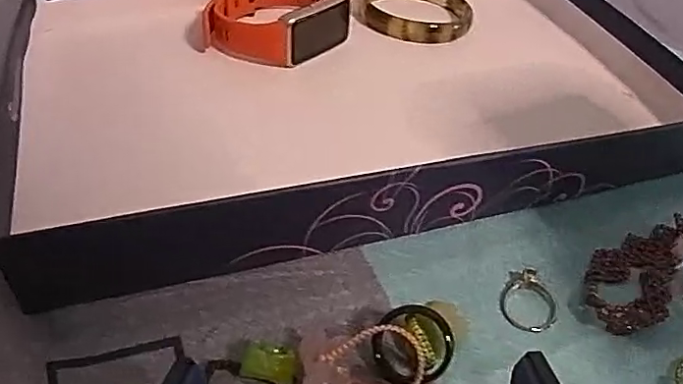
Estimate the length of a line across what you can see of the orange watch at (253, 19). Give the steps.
Actual size ≈ 6.9 cm
Endpoints: (200, 16), (348, 26)
Size in the image = √((348 - 200)² + (26 - 16)²) = 148 px
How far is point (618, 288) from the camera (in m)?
0.195
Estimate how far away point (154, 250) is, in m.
0.161
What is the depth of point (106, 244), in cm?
15.2
